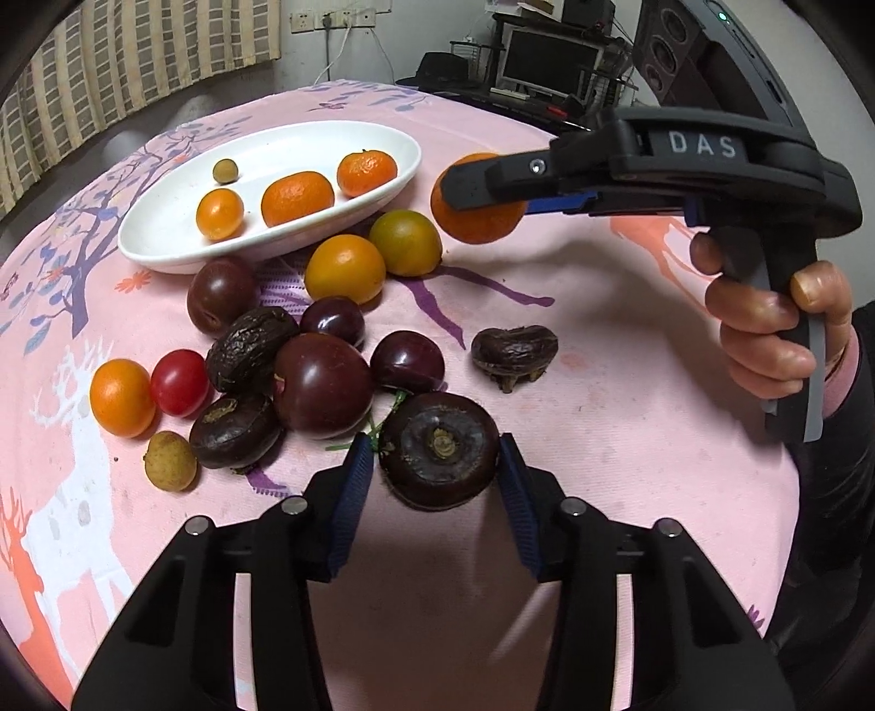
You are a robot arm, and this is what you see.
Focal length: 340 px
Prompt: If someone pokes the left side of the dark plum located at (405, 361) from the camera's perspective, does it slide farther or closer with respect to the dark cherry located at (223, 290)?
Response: Farther.

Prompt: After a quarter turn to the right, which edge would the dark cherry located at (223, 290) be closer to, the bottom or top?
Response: Top.

